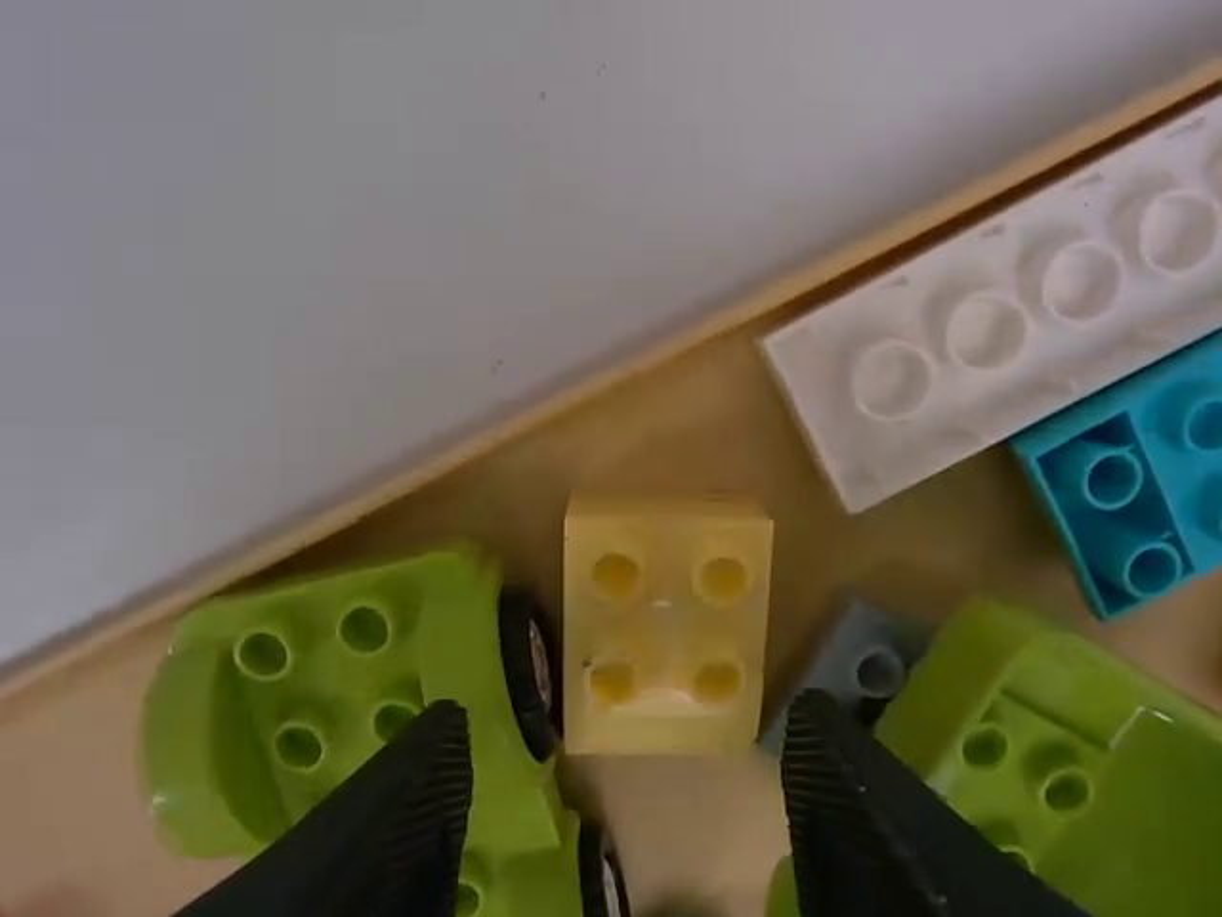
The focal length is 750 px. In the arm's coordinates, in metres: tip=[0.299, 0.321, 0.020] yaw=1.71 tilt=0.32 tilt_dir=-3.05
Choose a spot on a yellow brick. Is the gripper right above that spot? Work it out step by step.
Yellow brick: at (667, 644)
Going straight down, the gripper lands at: (628, 657)
Gap right in the picture ≈ 0.006 m
Gap up in the picture ≈ 0.002 m
Picture right, in the arm's axes = (cos(yaw), sin(yaw)) = (cos(1.71), sin(1.71)) = (-0.139, 0.990)
Picture up, in the arm's axes = (-sin(yaw), cos(yaw)) = (-0.990, -0.139)
Move = gap right × picture right + gap up × picture up = 0.006 × (-0.139, 0.990) + 0.002 × (-0.990, -0.139) = (-0.003, 0.006) m
Target = tip + move = (0.299, 0.321) + (-0.003, 0.006) = (0.296, 0.327) m
Length of the move = √((-0.003)² + 0.006²) = 0.007 m
Lined up (within 0.02 m)? 0.007 < 0.02, so yes
